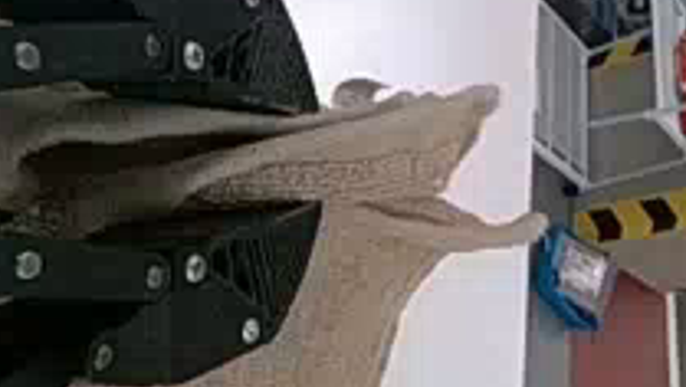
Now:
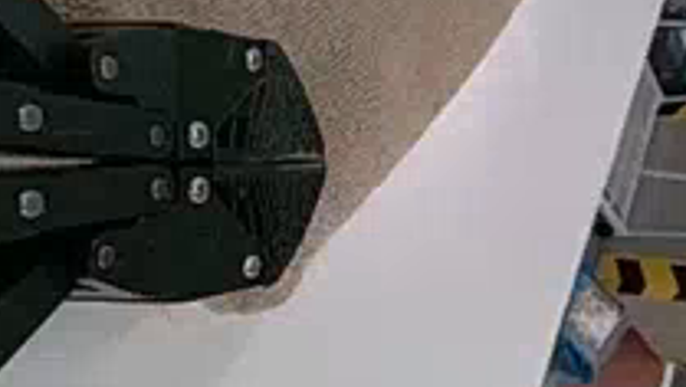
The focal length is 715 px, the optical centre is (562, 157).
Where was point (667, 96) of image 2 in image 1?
[592, 48]
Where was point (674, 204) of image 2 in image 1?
[626, 146]
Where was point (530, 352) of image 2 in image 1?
[509, 277]
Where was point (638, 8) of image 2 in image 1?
out of view
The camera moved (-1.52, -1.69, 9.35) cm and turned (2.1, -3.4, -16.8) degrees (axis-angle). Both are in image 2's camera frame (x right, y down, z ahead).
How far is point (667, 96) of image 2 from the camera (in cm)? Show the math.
In image 1: (592, 48)
Lens distortion: small
Corrected for the turn = (592, 48) rotated by (-2.1, 3.4, 16.8) degrees = (660, 93)
Shift in x = 660 - 667 = -7 px, too small to triangulate
Depth by eye: about 255.3 cm
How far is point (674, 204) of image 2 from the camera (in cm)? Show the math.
In image 1: (626, 146)
Lens distortion: small
Corrected for the turn = (626, 146) rotated by (-2.1, 3.4, 16.8) degrees = (665, 197)
Shift in x = 665 - 674 = -9 px, too small to triangulate
Depth by eye: about 220.3 cm
